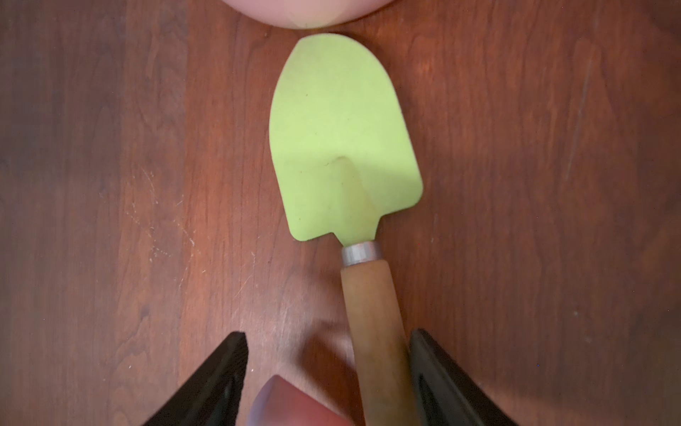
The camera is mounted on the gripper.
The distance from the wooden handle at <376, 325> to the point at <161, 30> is 8 inches.
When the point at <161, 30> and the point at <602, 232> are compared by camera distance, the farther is the point at <161, 30>.
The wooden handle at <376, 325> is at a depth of 4 inches.
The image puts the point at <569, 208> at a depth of 4 inches.
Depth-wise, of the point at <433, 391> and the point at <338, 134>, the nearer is the point at <433, 391>.
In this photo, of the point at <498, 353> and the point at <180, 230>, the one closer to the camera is the point at <498, 353>.
